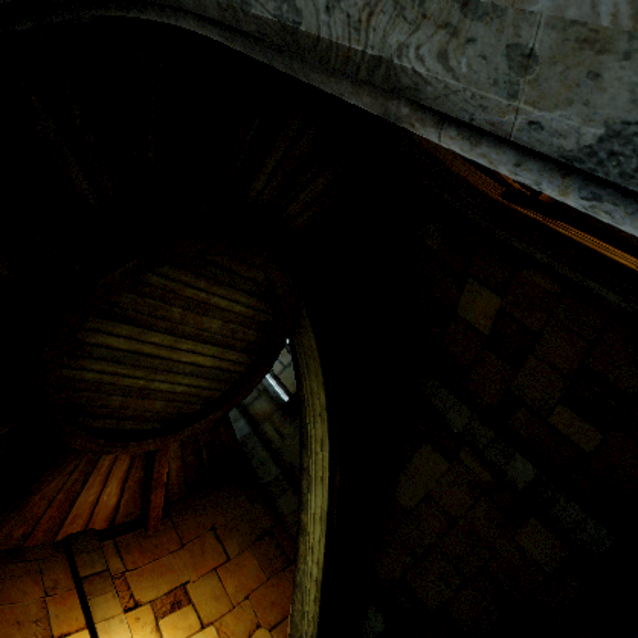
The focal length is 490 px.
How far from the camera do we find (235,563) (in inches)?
349

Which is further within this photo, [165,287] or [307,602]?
[307,602]

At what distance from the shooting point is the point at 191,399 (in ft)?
24.4

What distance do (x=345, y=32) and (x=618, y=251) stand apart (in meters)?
5.39

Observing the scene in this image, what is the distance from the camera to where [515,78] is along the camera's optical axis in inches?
37.1

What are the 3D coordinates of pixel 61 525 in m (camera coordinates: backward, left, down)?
(-7.78, 4.24, 3.36)

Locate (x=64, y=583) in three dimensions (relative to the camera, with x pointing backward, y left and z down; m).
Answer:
(-7.51, 4.01, 4.11)

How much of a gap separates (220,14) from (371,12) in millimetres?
804

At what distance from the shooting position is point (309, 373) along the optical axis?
7.45 metres

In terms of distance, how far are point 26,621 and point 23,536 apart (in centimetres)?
117

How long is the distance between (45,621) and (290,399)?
553 cm

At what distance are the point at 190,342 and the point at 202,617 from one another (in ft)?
15.6

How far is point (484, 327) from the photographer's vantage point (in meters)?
7.99

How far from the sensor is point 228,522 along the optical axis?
30.7 feet

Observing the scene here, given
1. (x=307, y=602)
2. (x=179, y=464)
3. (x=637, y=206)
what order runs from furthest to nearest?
(x=179, y=464) > (x=307, y=602) > (x=637, y=206)

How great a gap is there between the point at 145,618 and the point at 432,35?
9097 millimetres

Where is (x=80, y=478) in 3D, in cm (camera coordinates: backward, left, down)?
(-735, 373, 245)

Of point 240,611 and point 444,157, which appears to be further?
point 240,611

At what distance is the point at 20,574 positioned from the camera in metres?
7.16

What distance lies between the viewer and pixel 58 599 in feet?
23.9

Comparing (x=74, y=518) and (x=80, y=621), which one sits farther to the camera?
(x=74, y=518)

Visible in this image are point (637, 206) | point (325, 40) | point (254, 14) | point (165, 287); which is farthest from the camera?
point (165, 287)

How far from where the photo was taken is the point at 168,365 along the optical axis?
6.65 metres
